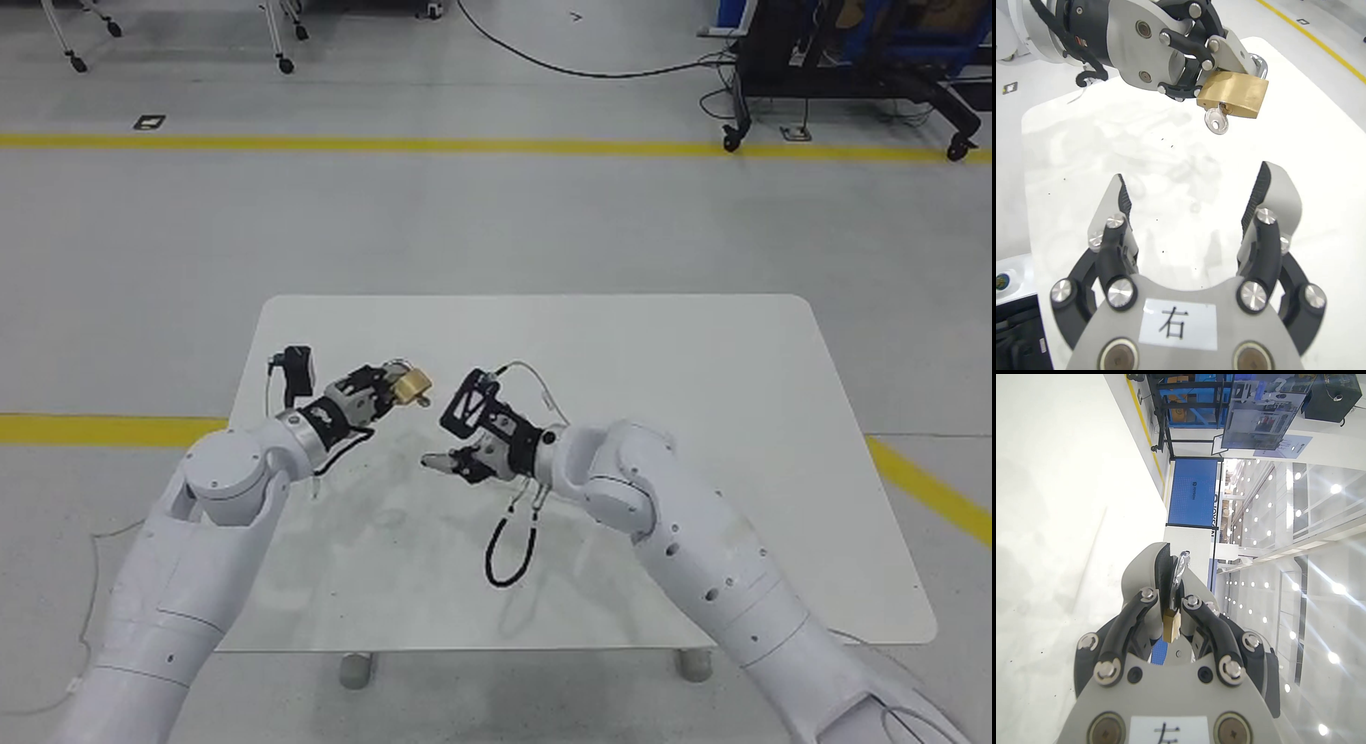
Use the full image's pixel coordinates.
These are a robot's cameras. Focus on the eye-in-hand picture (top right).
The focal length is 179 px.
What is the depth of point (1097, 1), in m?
0.115
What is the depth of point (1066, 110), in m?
0.364
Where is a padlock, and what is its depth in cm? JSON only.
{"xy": [1233, 94], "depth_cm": 12.7}
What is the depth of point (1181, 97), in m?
0.157
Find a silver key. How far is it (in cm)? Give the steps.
Pixel: (1216, 122)
Edge pixels: (1209, 109), (1224, 133)
Size in pixels = sqrt((1224 - 1209)**2 + (133 - 109)**2) = 28 px
Physical size ~ 2.1 cm
Distance from the camera = focal length * physical size / size in pixels = 179 * 2.1 / 28 = 13.4 cm
